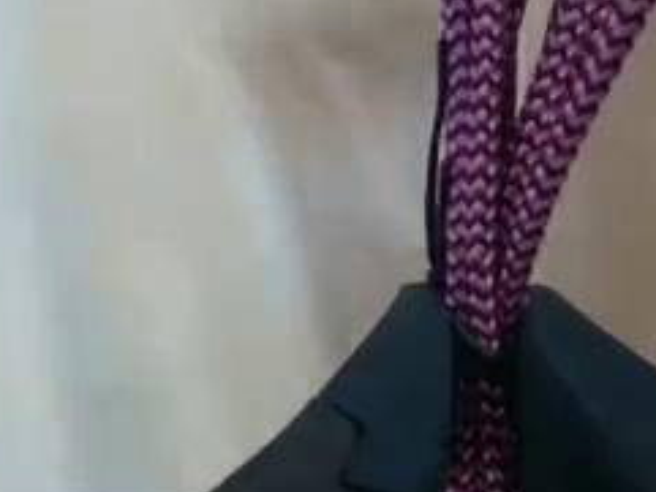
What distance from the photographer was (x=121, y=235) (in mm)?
164

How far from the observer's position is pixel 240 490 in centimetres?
6.4

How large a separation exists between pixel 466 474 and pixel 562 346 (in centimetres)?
1.9

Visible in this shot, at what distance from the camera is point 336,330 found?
15.2 centimetres

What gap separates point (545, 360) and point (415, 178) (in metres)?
0.066

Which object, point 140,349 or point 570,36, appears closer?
point 570,36

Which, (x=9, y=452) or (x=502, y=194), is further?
(x=9, y=452)

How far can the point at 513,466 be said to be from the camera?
0.313ft

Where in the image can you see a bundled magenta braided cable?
[545,9]

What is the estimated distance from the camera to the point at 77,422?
170 millimetres

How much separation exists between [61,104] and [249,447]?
7.2 cm

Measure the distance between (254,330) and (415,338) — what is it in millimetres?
72

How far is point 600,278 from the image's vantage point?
0.137 m

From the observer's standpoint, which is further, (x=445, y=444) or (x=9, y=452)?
(x=9, y=452)

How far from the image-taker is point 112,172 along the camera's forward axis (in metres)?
0.164

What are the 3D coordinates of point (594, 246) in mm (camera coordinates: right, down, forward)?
(42, 0, 136)

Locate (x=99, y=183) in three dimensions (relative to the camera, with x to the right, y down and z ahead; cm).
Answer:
(-4.2, -1.2, 16.5)

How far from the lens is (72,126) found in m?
0.166
